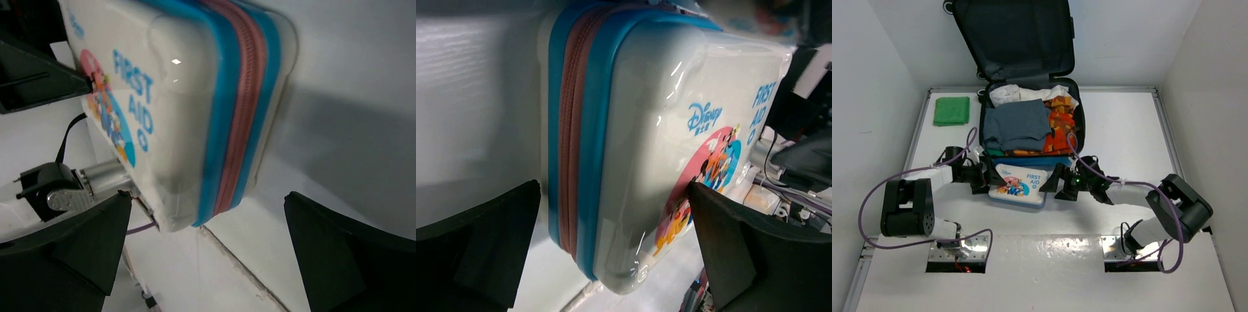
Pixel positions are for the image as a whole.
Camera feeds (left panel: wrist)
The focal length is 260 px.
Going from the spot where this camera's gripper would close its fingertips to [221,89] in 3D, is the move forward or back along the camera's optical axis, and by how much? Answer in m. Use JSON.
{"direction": "back", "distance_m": 0.024}

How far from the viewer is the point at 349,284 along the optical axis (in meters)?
0.08

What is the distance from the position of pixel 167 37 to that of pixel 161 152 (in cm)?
6.1

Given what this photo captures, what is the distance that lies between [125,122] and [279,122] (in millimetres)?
106

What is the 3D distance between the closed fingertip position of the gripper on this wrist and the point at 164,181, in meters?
0.03

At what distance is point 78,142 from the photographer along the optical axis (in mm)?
749

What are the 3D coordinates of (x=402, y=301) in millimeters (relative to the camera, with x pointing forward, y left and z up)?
(62, -47, -35)

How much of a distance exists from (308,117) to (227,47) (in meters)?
0.06

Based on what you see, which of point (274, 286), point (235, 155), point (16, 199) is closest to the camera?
point (235, 155)

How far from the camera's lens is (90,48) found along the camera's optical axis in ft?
0.65

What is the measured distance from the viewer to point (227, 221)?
0.856 ft

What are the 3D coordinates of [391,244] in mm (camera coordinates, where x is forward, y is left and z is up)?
(71, -50, -24)

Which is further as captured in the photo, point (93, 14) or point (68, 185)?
point (68, 185)

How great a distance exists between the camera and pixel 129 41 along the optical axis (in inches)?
5.43

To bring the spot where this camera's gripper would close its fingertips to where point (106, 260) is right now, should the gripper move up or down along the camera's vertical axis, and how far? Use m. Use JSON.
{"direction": "down", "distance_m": 0.024}

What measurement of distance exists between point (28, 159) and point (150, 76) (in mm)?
731

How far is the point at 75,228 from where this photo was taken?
0.295 ft

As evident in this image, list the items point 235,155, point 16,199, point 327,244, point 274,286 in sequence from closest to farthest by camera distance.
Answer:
1. point 327,244
2. point 235,155
3. point 274,286
4. point 16,199

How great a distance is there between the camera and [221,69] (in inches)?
4.67

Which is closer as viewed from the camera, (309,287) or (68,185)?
(309,287)

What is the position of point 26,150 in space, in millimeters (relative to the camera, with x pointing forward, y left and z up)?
(676, 498, 23)

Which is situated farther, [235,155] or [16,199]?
[16,199]

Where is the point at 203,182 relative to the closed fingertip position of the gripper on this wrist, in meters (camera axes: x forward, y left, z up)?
(0.013, 0.003, 0.007)

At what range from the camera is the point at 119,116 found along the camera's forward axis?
18.9 centimetres

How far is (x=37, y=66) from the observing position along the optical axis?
217mm

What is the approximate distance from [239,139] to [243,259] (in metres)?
0.16

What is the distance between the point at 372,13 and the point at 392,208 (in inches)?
3.55
